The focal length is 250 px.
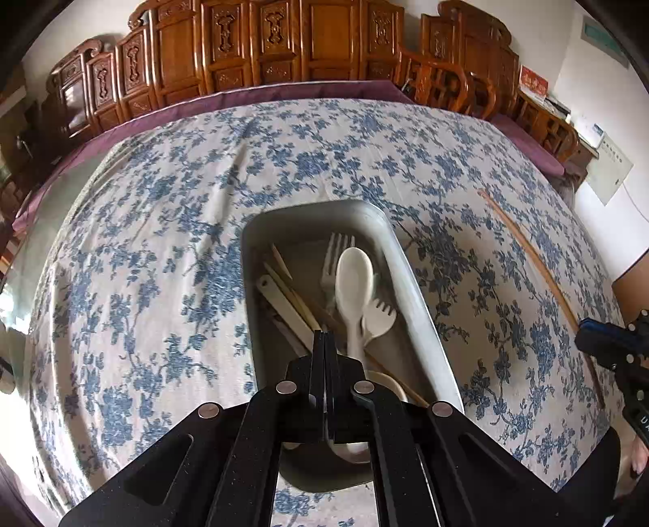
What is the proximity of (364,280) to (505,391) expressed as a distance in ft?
0.603

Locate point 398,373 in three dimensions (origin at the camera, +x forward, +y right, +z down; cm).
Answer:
(19.0, 6.2, 8.1)

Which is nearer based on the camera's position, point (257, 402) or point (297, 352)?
point (257, 402)

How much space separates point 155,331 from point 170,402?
70 millimetres

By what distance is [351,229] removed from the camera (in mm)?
230

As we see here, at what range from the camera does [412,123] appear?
43.1 centimetres

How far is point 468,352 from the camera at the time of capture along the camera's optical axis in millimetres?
200

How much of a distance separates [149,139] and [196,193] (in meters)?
0.306

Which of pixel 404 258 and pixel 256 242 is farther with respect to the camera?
pixel 256 242

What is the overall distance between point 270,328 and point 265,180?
201 mm

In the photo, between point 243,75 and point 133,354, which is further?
point 243,75

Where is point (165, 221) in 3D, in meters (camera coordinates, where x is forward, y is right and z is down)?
(0.266, -0.202, -0.070)

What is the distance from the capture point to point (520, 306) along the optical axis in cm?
22.5

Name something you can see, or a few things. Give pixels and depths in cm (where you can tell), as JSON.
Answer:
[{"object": "white spork", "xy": [379, 320], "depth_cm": 19.2}, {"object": "blue-flowered cloth", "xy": [162, 251], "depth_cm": 24.3}, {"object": "metal tray", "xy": [407, 267], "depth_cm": 17.9}, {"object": "fork", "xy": [336, 253]}, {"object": "white spoon", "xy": [354, 280], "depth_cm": 19.0}]

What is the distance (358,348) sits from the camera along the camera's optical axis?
173mm

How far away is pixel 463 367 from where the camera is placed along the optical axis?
0.631ft

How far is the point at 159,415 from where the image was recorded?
0.157 meters

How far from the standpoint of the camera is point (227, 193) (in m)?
0.289
